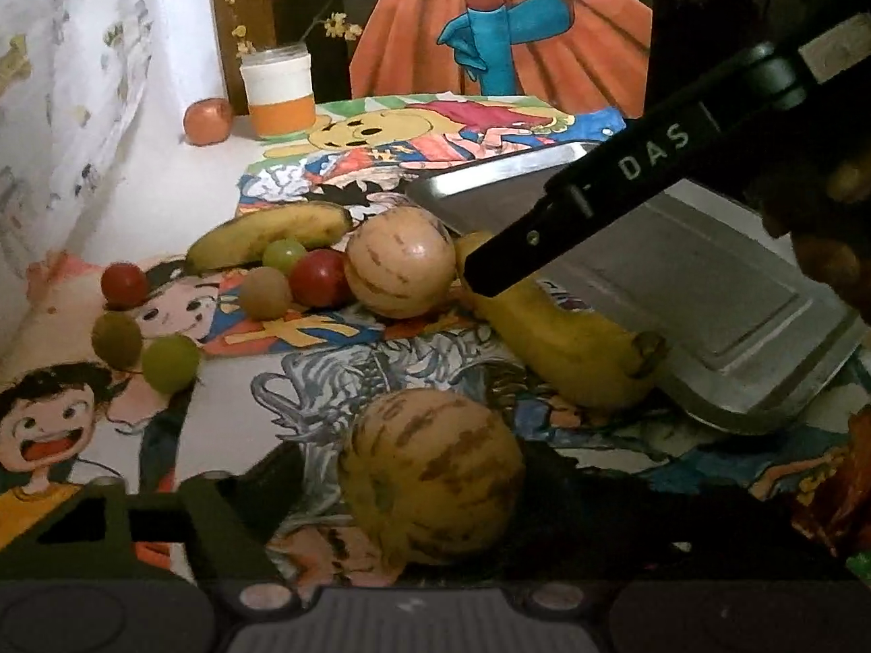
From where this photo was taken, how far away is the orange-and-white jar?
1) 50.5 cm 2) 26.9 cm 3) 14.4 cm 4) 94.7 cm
1)

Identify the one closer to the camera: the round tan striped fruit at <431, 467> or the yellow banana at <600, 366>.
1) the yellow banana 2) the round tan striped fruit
2)

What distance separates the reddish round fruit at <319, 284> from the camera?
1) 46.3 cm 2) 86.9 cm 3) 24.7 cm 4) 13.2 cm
3)

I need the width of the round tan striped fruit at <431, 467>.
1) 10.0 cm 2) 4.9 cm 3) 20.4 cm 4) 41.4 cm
2)

